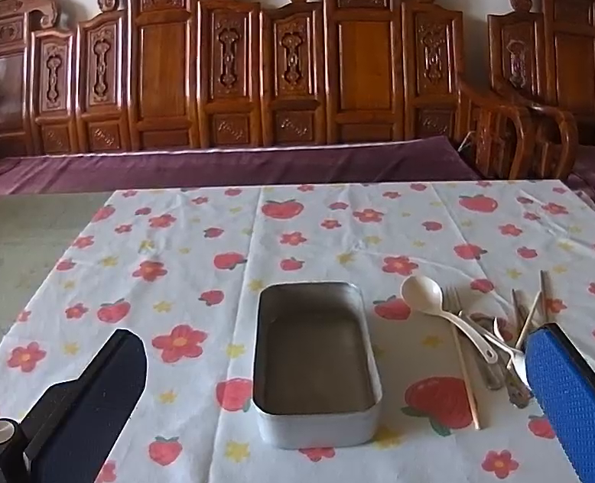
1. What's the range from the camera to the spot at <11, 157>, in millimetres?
Its depth is about 1618 millimetres.
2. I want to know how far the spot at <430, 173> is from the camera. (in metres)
It's 1.290 metres away.
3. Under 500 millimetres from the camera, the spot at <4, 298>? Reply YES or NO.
NO
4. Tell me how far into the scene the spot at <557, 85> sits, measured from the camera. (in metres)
Roughly 1.462 metres.
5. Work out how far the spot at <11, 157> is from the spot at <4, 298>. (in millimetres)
Approximately 1256 millimetres.
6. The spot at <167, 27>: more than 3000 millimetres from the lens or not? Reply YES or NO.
NO
